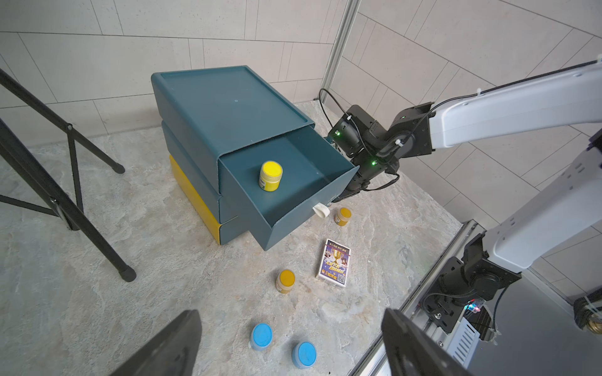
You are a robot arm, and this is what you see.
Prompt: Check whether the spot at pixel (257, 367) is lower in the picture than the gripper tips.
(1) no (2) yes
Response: 2

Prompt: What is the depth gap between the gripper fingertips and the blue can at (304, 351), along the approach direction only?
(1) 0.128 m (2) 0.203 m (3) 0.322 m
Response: 1

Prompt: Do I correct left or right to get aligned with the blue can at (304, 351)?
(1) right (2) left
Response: 1

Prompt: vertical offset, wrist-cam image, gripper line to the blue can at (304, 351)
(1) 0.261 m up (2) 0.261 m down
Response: 2

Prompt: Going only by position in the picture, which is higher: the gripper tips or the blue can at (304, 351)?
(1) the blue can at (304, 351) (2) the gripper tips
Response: 2

